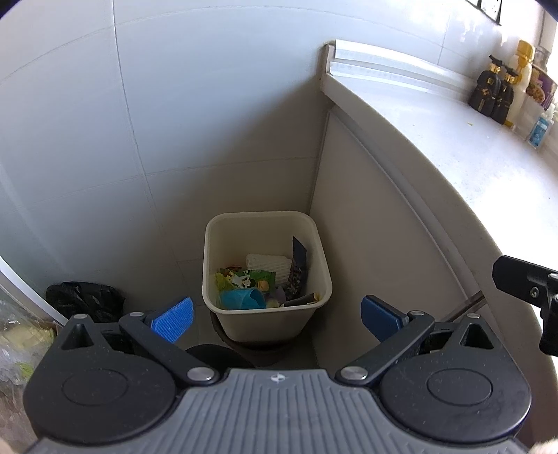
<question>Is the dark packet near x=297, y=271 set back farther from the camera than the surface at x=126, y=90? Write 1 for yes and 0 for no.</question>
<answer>1</answer>
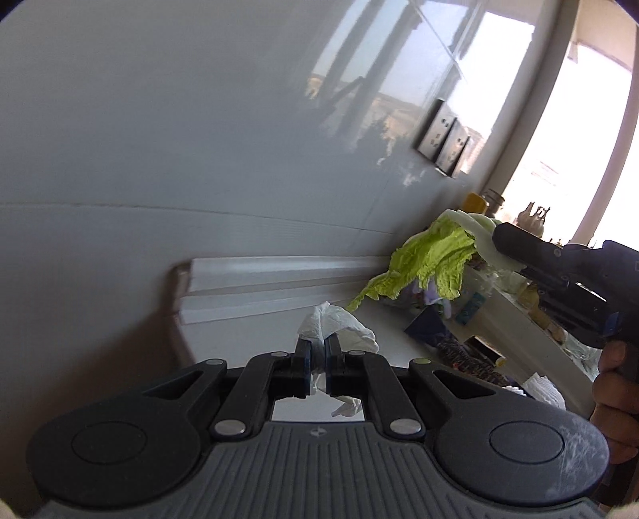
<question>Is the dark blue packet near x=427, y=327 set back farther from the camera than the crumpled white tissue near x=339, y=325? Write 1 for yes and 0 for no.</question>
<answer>1</answer>
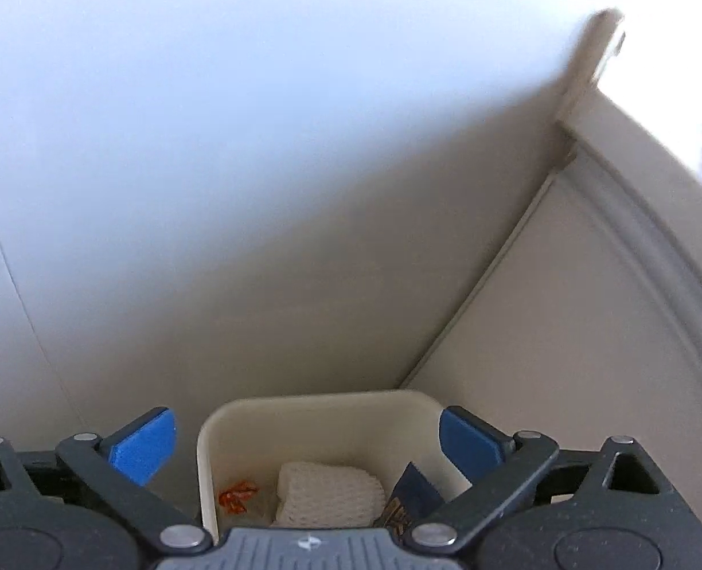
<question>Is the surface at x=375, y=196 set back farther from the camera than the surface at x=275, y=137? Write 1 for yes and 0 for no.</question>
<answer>1</answer>
